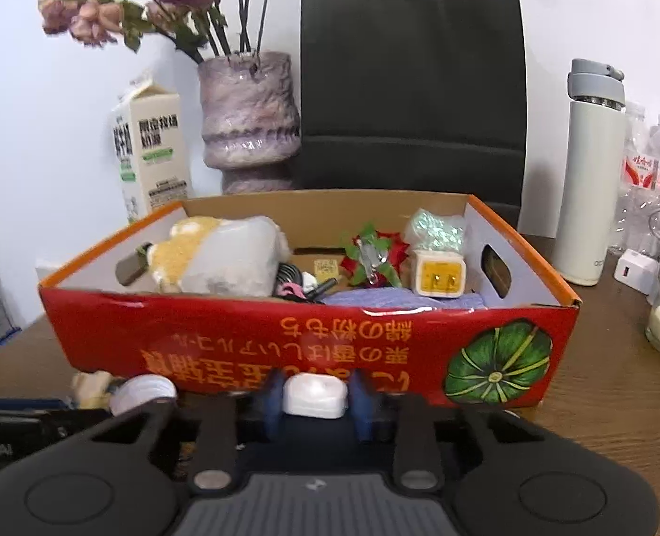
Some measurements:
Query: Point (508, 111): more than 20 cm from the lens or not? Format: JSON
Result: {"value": true}
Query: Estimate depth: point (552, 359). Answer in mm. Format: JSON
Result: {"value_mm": 152}
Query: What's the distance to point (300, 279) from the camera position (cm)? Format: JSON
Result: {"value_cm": 28.0}
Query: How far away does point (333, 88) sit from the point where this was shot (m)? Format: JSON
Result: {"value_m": 0.360}
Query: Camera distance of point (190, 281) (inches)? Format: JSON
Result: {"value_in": 9.4}
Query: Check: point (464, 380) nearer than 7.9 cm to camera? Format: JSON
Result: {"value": false}
